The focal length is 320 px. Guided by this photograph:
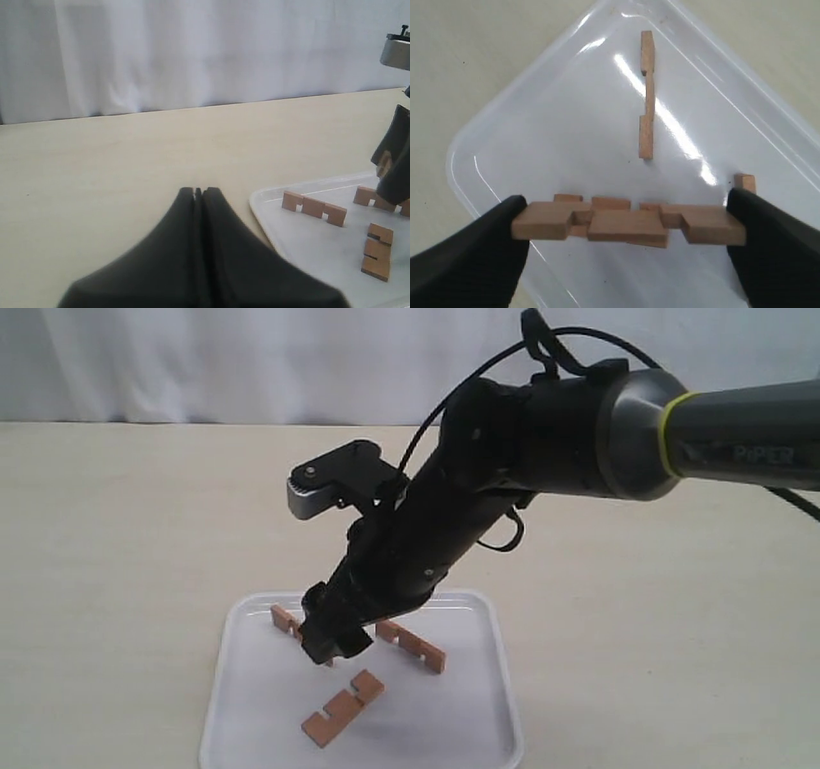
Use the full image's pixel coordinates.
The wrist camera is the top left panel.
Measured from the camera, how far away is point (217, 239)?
0.271 feet

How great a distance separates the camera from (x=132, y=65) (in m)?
0.639

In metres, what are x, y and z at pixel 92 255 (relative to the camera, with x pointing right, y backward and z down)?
(-0.126, -0.365, 0.112)

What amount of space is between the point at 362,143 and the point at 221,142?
0.243 m

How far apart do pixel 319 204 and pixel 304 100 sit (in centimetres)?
39.4

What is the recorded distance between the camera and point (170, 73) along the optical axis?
66.1 cm

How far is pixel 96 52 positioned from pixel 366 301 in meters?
0.576

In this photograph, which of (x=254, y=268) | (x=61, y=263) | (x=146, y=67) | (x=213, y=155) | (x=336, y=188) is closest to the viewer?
(x=254, y=268)

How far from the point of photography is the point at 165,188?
0.461 metres

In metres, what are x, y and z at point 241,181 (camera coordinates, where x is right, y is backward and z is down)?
(0.053, -0.465, 0.040)

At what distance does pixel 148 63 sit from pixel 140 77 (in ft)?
0.113

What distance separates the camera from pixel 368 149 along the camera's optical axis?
540 mm

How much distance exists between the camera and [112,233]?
39.2cm

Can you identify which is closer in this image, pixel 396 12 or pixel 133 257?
pixel 133 257

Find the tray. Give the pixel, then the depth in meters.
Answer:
[311, 252], 0.353 meters

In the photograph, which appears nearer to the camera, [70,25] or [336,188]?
[336,188]

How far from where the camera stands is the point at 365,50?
2.355 feet

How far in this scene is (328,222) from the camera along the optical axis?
39.1cm
